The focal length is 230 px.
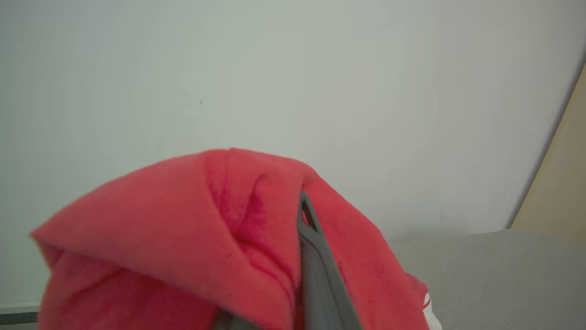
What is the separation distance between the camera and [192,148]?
510 millimetres

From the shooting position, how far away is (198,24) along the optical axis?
42.9 centimetres

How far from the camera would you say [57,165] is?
1.484 ft

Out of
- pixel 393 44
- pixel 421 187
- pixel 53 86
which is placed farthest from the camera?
pixel 421 187

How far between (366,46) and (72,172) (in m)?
0.711

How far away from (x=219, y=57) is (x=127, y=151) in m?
0.280

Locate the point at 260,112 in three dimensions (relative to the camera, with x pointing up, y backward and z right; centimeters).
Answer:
(16.0, -51.7, -7.4)

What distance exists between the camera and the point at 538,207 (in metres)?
0.754

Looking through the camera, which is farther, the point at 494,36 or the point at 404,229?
the point at 404,229

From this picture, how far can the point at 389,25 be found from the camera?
0.506 m

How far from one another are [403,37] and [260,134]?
41.2 cm

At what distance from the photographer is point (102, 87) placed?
0.427m

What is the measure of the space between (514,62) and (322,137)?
24.09 inches

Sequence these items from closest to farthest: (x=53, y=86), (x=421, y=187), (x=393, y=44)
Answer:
1. (x=53, y=86)
2. (x=393, y=44)
3. (x=421, y=187)

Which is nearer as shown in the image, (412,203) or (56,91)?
(56,91)

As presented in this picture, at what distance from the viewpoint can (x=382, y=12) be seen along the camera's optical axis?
1.609 ft

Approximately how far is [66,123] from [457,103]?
3.118 feet

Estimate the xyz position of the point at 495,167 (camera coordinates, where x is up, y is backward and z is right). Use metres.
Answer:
(0.052, -0.757, 0.711)

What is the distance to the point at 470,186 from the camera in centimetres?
76.4

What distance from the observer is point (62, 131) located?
0.434 m

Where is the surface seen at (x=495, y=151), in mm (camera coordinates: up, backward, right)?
(103, -726, 683)

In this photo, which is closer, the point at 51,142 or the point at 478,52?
the point at 51,142

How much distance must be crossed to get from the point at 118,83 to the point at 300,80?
37.2cm
